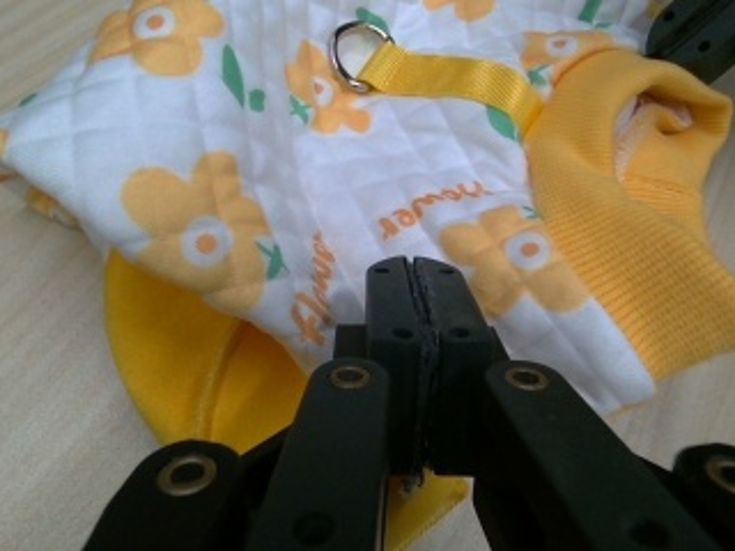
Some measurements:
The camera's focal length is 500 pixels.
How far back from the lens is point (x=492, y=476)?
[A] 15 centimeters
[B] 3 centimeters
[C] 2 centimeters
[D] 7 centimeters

D

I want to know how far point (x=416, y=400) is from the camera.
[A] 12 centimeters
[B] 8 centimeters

B

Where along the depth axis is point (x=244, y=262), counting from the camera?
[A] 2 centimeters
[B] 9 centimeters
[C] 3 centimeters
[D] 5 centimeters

B

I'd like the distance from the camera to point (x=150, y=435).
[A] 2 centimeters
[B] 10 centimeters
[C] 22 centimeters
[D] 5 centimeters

B

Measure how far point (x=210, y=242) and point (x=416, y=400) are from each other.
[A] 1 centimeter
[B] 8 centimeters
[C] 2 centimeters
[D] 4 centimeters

D

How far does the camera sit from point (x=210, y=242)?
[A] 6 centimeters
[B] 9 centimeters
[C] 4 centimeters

B

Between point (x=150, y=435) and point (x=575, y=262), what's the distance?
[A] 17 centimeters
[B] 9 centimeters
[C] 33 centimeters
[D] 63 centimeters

B

